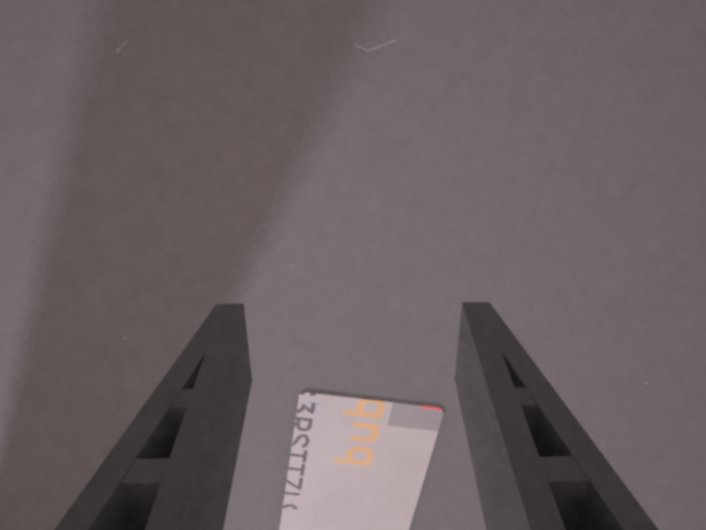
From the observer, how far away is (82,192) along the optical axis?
190 millimetres

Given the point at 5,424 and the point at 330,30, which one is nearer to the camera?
the point at 330,30

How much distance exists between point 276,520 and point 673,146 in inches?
8.06

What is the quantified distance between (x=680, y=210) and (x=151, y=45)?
0.163 metres

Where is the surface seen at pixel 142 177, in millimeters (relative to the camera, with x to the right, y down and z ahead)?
(-63, -26, 188)

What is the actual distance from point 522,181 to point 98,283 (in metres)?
0.139

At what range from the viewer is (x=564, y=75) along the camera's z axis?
17.4 centimetres

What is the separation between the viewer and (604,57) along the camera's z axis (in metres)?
0.172

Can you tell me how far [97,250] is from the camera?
20.0 centimetres

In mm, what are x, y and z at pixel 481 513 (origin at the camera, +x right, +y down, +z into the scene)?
(53, 103, 261)

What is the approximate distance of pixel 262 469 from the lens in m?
0.248

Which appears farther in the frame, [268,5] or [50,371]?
[50,371]

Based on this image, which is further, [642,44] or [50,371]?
[50,371]

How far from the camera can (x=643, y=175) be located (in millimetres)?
189

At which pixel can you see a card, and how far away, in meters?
(355,469), 0.247 meters

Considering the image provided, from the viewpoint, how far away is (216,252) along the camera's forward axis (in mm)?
200

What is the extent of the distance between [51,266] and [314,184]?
0.090 m

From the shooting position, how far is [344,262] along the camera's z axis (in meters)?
0.202
